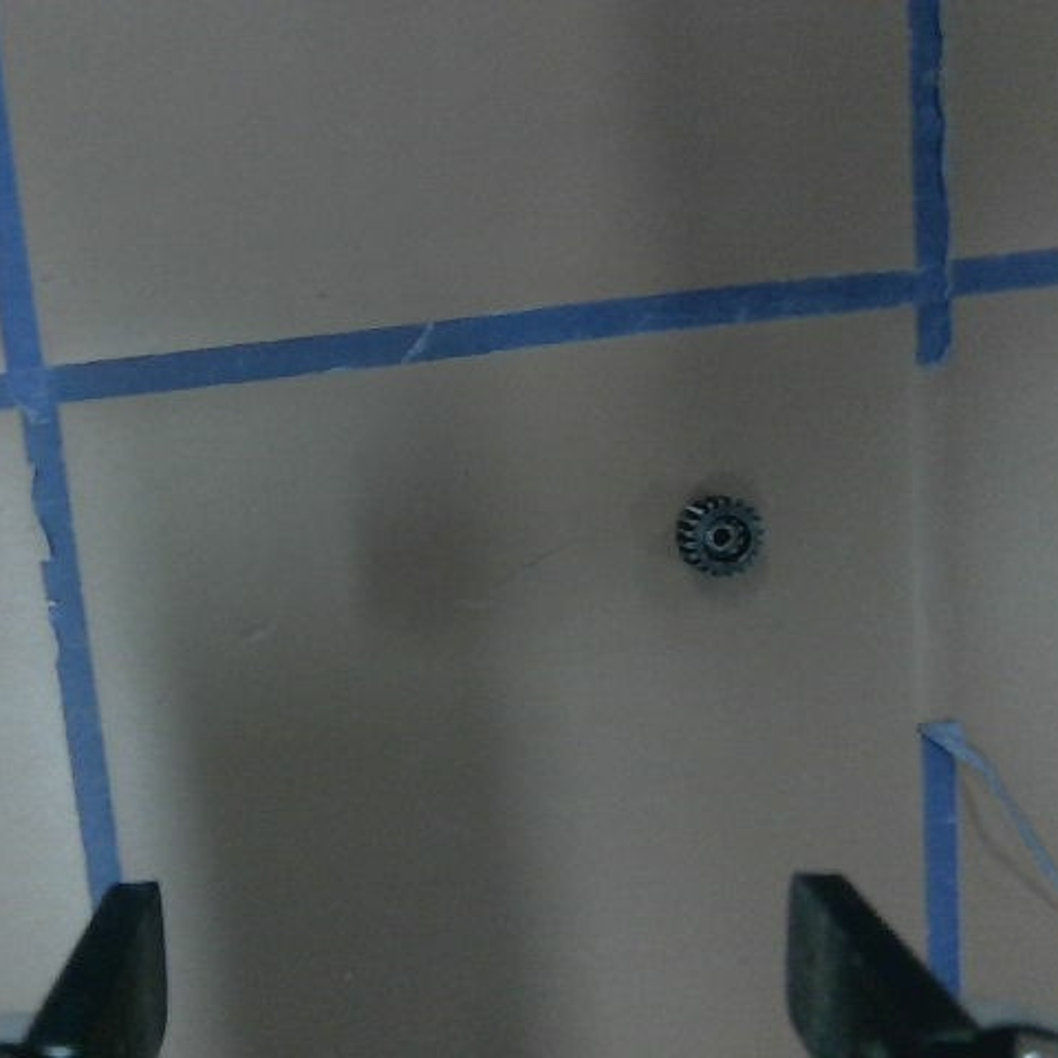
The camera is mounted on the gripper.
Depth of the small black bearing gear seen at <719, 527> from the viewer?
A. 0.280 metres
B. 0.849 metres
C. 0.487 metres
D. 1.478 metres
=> A
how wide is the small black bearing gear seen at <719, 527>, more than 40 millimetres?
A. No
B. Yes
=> A
